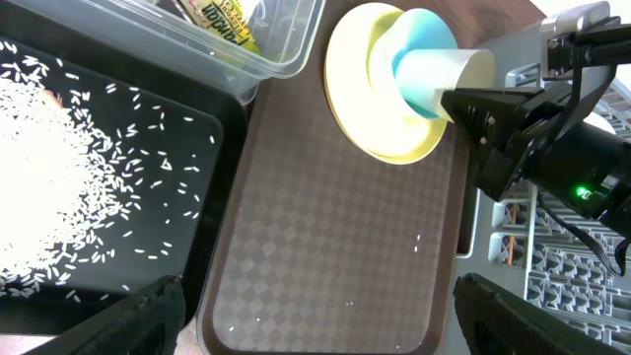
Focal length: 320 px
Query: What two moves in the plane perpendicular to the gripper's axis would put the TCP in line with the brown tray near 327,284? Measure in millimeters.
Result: right 10 mm; down 172 mm
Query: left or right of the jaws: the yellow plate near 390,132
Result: right
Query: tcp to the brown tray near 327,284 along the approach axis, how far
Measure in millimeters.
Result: 179 mm
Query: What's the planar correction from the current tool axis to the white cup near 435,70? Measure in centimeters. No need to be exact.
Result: right 11 cm; up 3 cm
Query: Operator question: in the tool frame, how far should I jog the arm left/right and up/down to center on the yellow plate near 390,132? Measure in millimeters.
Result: right 85 mm; down 46 mm
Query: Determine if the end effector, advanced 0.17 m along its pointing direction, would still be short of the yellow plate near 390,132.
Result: yep
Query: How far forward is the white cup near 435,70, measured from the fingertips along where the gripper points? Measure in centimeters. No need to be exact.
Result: 25 cm
